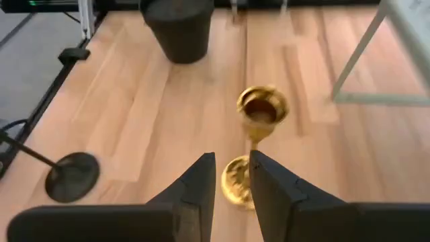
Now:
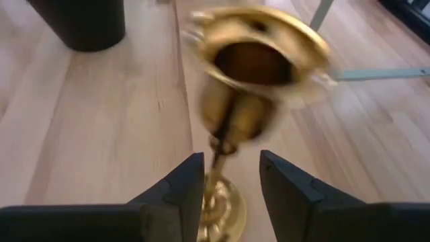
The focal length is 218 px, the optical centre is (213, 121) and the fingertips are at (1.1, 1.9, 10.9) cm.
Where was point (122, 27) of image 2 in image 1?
[205, 49]
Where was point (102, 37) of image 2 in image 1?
[192, 55]
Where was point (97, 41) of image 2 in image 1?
[187, 57]
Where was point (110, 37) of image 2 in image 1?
[197, 55]
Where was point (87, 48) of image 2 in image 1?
[181, 61]
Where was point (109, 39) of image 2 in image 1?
[196, 56]
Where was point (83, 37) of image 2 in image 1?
[181, 55]
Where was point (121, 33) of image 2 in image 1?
[204, 52]
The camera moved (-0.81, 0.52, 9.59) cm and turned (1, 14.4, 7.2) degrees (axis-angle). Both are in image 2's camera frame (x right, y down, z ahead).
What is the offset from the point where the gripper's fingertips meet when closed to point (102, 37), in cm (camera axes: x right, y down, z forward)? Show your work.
Match in image 1: (192, 55)
Lens distortion: small
Without the rotation = (192, 55) rotated by (-1, -14.4, -7.2) degrees = (126, 62)
Shift in y = 62 - 37 = 25 px
Pixels from centre = 62 - 121 = -59 px
Depth = (focal length · move down - pixels from centre · move ahead) / shift = (218 · 0.52 - (-59) · 9.59) / 25 = (113.36 - (-565.81)) / 25 = 679.17 / 25 = 27.2 cm
Right of the camera ≈ -14.0 cm
Down from the camera ≈ -10.7 cm
Offset = (right, down, depth) - fingertips = (-14.0, -10.7, 27.2) - (1.1, 1.9, 10.9) = (-15.1, -12.6, 16.3) cm
Between the fingers? no
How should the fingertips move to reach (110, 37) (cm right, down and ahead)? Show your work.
Match in image 1: (197, 55)
Lens distortion: small
Without the rotation = (197, 55) rotated by (-1, -14.4, -7.2) degrees = (131, 62)
Shift in y = 62 - 37 = 25 px
Pixels from centre = 62 - 121 = -59 px
Depth = (focal length · move down - pixels from centre · move ahead) / shift = (218 · 0.52 - (-59) · 9.59) / 25 = (113.36 - (-565.81)) / 25 = 679.17 / 25 = 27.2 cm
Right of the camera ≈ -13.0 cm
Down from the camera ≈ -10.7 cm
Offset = (right, down, depth) - fingertips = (-13.0, -10.7, 27.2) - (1.1, 1.9, 10.9) = (-14.1, -12.6, 16.3) cm
Between the fingers? no
